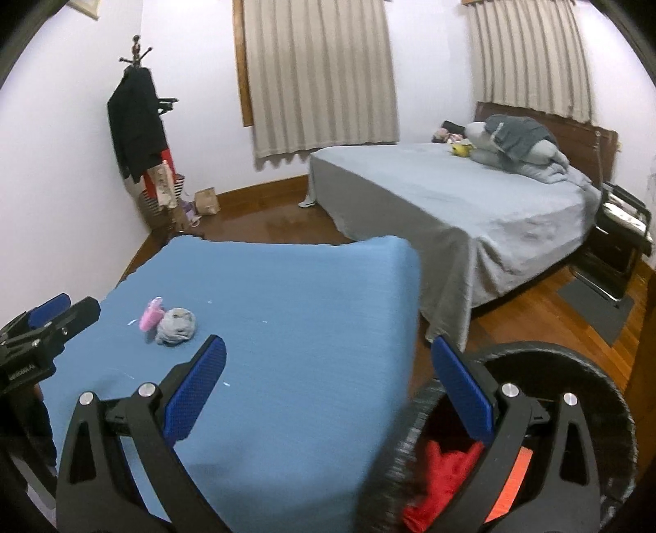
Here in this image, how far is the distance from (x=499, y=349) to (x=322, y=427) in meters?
0.201

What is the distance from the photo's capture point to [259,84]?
172.3 centimetres

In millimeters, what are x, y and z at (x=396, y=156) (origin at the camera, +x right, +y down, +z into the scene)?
(432, -739, 1482)

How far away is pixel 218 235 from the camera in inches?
71.40

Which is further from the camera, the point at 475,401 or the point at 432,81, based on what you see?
the point at 432,81

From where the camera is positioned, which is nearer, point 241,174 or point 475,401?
point 475,401

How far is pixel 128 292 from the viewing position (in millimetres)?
411

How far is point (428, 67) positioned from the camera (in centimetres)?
199.9

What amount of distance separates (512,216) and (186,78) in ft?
8.487

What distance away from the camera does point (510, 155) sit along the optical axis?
108.5 cm

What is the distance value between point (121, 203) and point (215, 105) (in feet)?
4.066

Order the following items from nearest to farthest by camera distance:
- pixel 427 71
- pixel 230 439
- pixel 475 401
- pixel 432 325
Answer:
1. pixel 475 401
2. pixel 230 439
3. pixel 432 325
4. pixel 427 71

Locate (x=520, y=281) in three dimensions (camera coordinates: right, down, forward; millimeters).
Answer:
(777, 51, 809)

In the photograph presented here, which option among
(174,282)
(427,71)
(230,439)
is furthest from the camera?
(427,71)

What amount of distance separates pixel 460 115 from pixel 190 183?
310.1 centimetres

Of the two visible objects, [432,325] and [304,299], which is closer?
[304,299]

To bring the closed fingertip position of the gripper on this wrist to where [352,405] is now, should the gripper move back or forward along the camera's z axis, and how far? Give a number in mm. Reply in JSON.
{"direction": "forward", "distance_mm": 89}

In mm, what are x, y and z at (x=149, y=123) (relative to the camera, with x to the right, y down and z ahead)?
(-1025, -829, 966)

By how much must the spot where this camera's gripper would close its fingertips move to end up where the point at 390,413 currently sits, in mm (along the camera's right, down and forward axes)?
(57, 100, 76)

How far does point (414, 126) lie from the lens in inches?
94.77

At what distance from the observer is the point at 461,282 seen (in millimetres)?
663

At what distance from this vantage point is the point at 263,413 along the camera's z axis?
21.4cm

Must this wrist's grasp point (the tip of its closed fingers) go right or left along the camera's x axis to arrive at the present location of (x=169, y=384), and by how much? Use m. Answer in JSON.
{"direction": "left", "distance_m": 0.055}

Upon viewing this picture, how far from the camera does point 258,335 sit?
0.302 metres

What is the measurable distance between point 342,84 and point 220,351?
8.468 feet

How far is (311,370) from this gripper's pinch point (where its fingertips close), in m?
0.147

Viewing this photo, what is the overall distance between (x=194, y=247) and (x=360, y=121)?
2.274 meters
